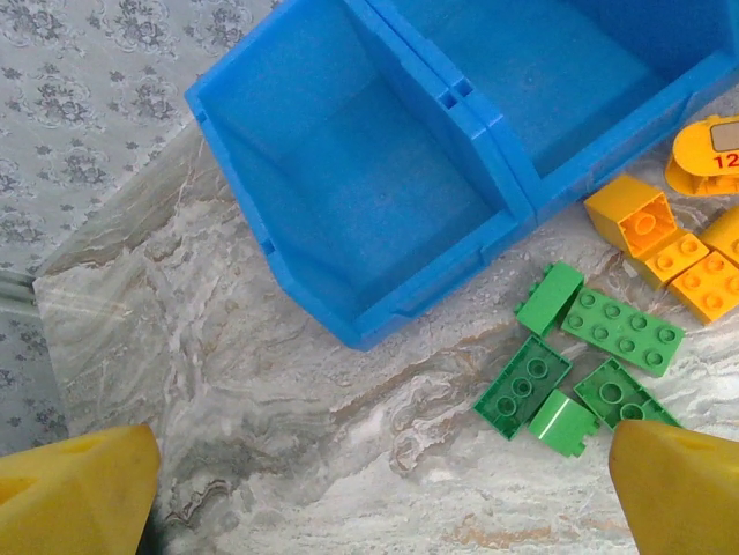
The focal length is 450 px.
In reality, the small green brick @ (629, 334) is 30 mm wide.
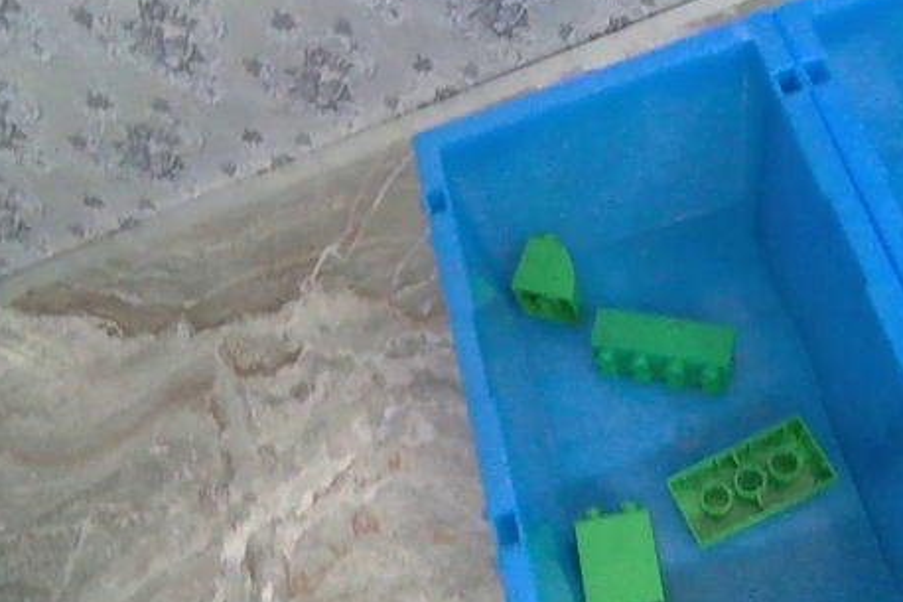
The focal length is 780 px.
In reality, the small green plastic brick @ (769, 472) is 33 mm wide.
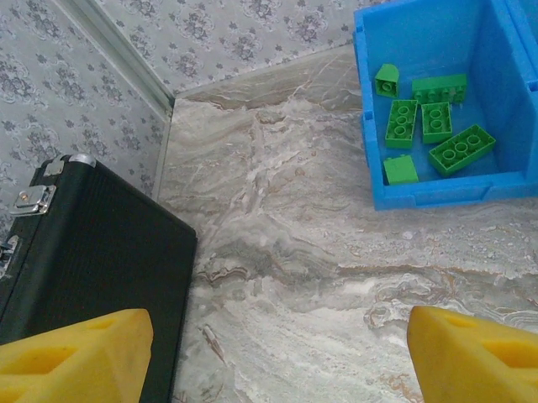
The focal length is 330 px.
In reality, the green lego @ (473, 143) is 37 mm wide.
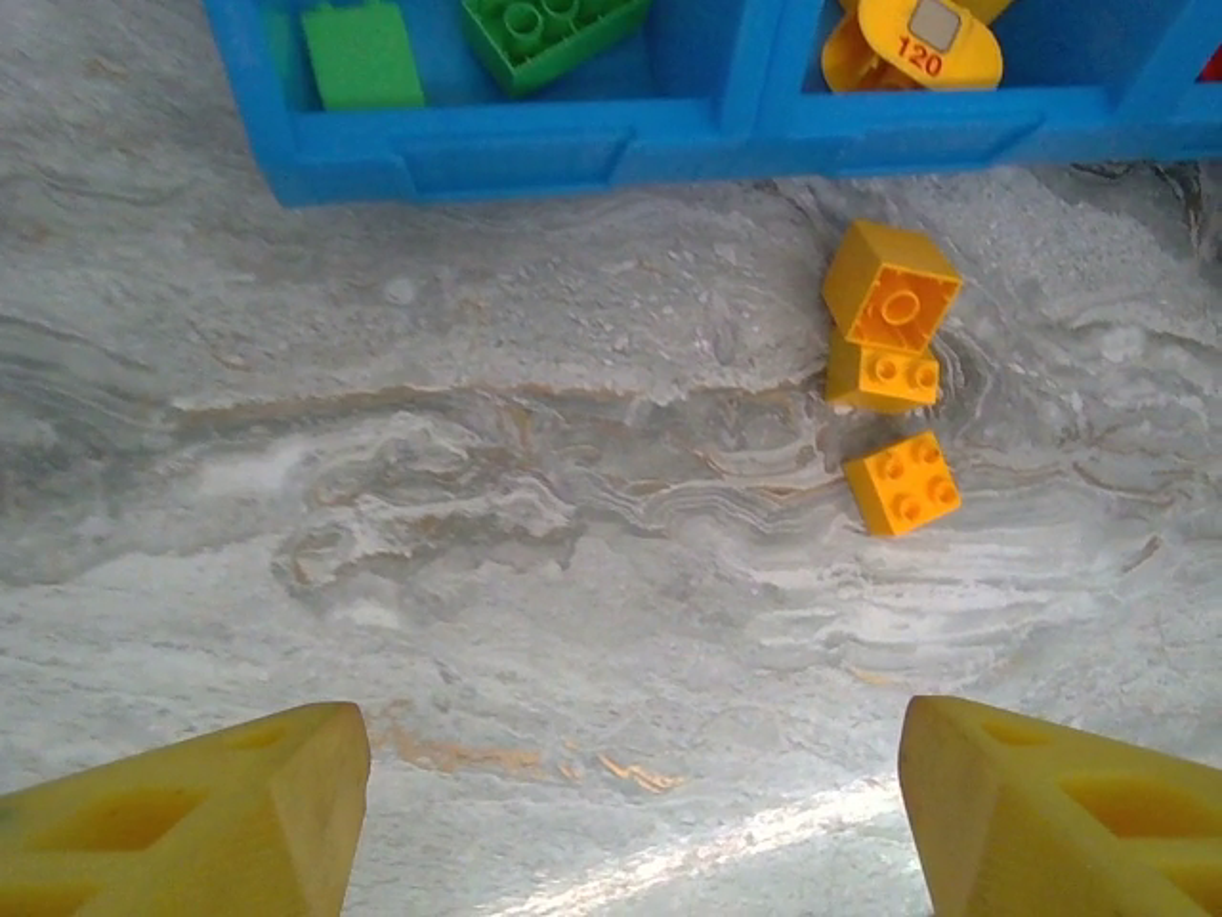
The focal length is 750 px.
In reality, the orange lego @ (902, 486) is 36 mm wide.
